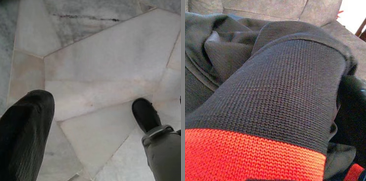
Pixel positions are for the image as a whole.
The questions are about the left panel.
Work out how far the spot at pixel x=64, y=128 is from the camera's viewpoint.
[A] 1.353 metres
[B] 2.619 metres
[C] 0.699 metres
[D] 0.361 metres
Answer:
[C] 0.699 metres
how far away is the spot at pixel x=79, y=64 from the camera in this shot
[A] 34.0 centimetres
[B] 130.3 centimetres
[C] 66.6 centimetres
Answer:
[C] 66.6 centimetres
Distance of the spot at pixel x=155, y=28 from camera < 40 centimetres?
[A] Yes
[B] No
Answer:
[B] No
